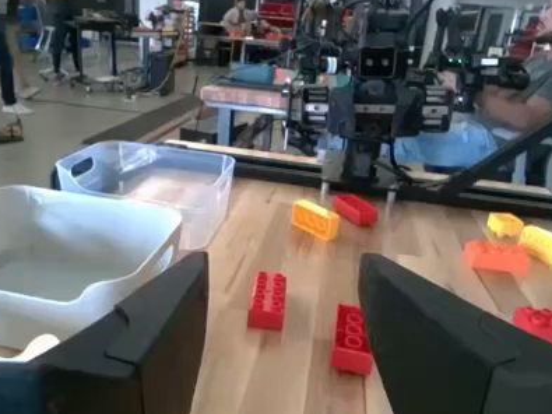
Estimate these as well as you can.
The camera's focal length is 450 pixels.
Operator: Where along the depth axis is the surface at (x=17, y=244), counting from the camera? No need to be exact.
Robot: About 45 cm.
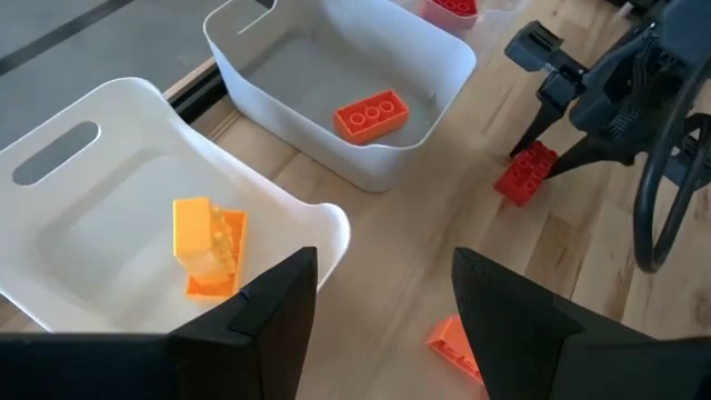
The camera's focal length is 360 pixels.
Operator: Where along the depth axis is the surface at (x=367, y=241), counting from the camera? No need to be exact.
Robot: About 30 cm.
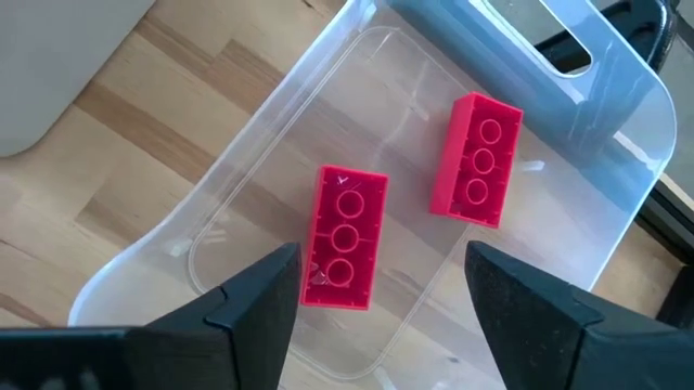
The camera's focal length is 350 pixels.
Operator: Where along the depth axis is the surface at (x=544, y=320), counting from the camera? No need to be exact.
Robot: About 7 cm.
